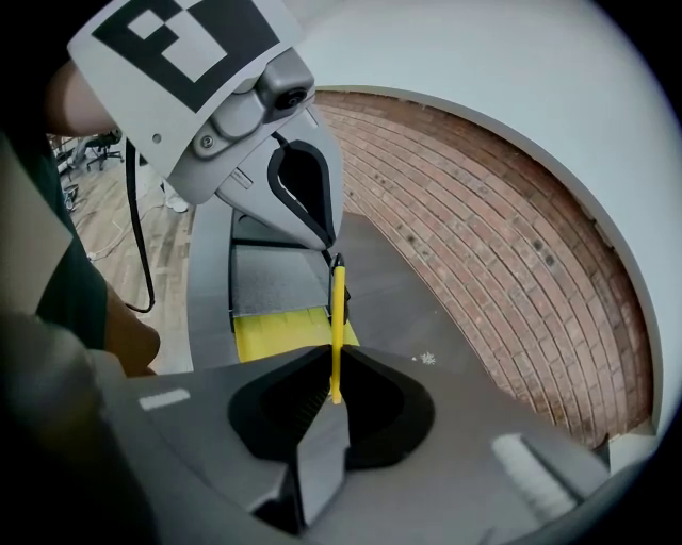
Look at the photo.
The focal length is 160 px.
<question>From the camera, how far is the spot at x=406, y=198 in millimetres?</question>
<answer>730 millimetres.</answer>
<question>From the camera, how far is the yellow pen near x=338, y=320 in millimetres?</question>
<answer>115 millimetres.</answer>
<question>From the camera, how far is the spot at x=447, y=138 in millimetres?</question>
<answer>527 millimetres.</answer>
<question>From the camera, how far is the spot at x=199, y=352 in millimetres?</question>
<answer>181 millimetres.</answer>
